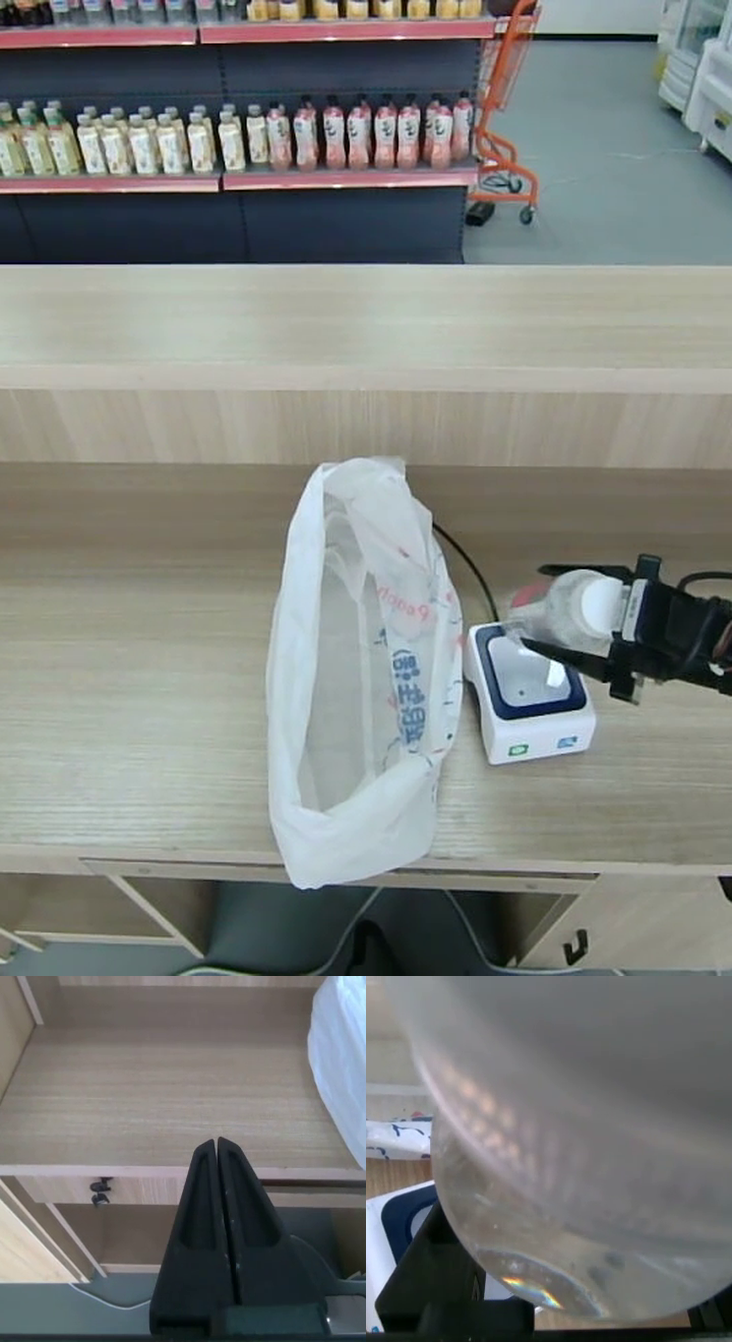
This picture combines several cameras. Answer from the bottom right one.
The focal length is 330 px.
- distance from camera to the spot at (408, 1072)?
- about 27.6 centimeters
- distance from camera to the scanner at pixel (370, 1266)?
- about 15.9 centimeters
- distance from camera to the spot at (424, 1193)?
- about 18.0 centimeters
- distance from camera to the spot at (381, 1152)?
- about 20.4 centimeters
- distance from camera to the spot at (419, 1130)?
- about 19.5 centimeters
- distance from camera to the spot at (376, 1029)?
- about 27.0 centimeters
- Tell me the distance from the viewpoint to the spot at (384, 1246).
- about 16.2 centimeters
